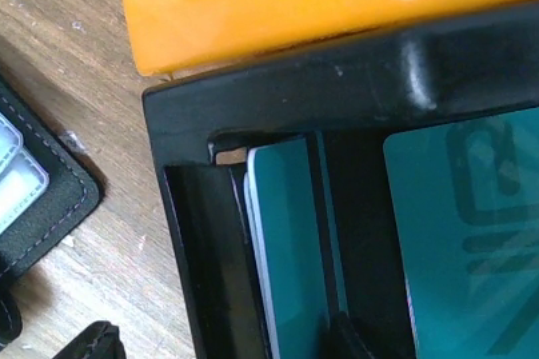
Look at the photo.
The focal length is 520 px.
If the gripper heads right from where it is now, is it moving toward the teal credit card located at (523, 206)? yes
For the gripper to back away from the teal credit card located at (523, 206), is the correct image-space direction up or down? down
